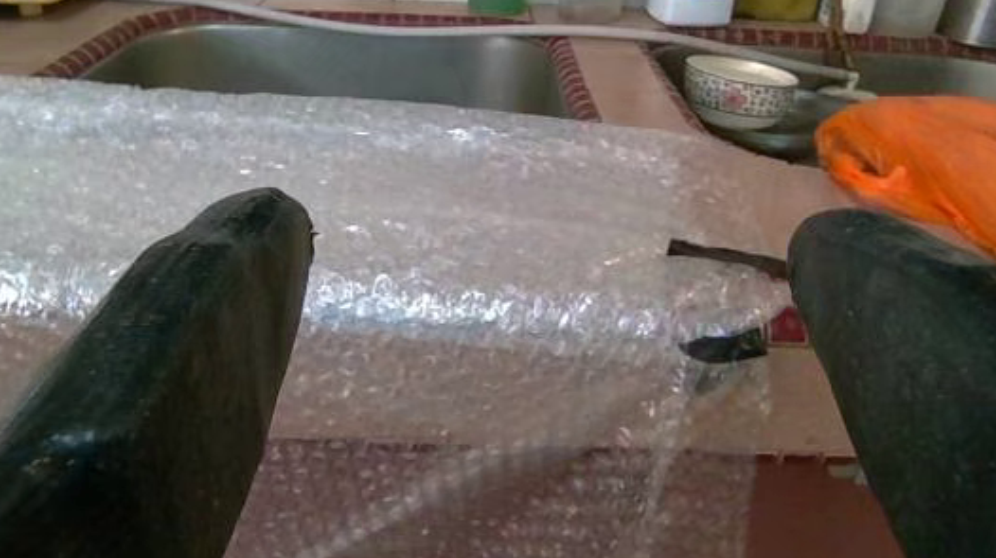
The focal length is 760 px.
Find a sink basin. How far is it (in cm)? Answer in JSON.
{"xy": [472, 72], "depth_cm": 76.7}
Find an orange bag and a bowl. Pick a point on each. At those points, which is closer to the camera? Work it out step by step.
Orange bag: pixel (989, 169), depth ≈ 39.1 cm
Bowl: pixel (737, 93), depth ≈ 66.5 cm
Depths: 39.1 < 66.5
Closer to the camera: orange bag
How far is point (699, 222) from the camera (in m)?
0.373
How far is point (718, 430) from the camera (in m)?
0.331
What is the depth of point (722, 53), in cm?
73.5
